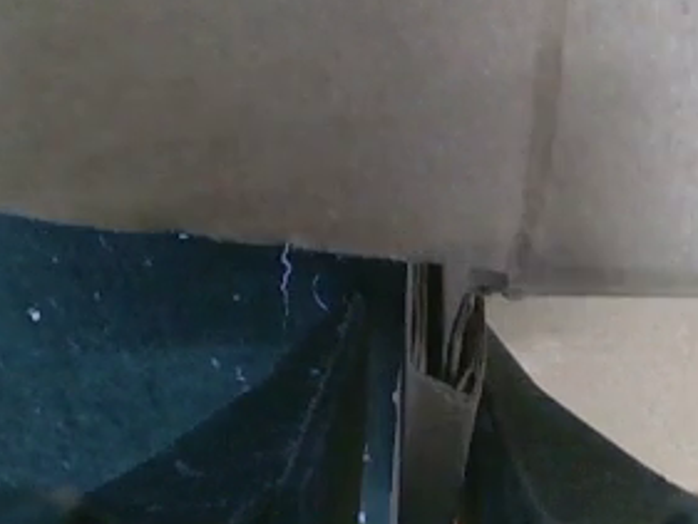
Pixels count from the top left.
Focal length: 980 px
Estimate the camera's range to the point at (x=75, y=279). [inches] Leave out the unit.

5.7

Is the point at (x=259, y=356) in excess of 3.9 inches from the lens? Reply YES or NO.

YES.

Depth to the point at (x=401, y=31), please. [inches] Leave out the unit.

4.6

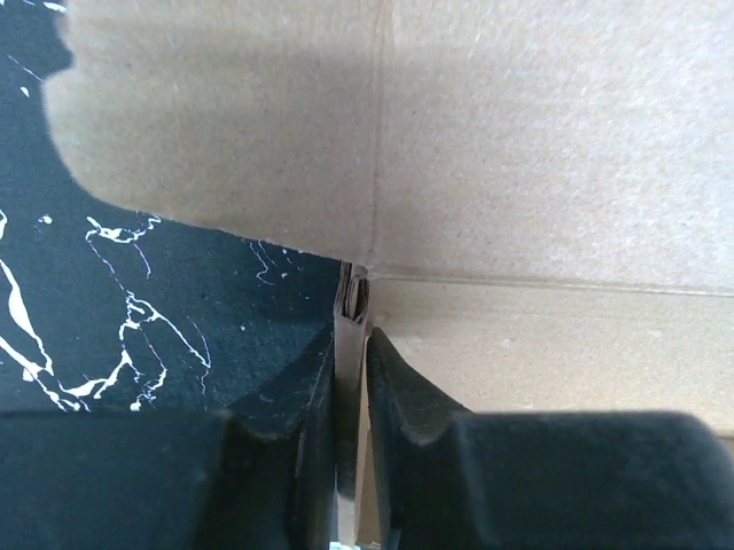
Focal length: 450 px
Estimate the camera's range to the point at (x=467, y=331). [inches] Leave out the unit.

6.0

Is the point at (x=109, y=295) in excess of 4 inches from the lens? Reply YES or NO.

YES.

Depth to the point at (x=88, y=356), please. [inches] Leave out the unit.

6.9

